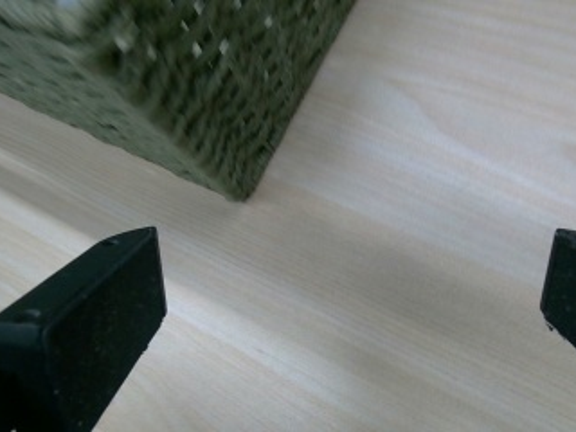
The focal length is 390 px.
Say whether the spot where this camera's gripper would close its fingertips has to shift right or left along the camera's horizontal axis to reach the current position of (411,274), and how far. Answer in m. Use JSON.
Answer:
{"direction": "right", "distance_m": 0.038}

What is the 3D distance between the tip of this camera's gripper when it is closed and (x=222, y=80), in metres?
0.072

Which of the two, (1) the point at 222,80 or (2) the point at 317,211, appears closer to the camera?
(1) the point at 222,80

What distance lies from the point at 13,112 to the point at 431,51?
9.85 inches

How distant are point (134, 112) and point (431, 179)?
0.424 ft

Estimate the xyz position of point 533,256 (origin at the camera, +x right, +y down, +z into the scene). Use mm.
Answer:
(107, 18, 161)

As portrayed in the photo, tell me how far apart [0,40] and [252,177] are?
0.102 metres

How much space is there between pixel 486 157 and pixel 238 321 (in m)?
0.140

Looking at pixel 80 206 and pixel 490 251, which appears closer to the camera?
pixel 490 251

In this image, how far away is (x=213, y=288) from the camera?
0.194 m

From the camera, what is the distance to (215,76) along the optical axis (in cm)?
13.4

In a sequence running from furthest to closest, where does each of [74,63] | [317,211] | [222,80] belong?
[317,211], [222,80], [74,63]

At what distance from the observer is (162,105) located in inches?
4.67

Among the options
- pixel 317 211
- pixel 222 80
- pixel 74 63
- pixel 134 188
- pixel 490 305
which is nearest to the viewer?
pixel 74 63

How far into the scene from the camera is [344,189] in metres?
0.189

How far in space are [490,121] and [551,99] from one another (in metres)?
0.030

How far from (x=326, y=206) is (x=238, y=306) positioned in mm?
64

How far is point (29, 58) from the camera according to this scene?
0.125 metres

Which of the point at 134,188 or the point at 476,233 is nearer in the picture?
the point at 476,233

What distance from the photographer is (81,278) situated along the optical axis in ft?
0.229

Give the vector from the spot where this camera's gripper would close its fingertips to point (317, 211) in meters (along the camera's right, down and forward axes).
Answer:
(-0.003, -0.009, 0.079)

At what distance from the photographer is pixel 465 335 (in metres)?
0.161

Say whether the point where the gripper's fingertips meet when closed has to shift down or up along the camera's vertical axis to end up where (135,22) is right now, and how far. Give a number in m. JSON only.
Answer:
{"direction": "up", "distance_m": 0.054}

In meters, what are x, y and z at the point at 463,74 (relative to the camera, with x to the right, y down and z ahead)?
(0.087, -0.070, 0.188)

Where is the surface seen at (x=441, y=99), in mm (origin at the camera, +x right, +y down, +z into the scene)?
(76, -57, 187)

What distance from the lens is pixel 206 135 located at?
5.67 inches

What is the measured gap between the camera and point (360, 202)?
18.6cm
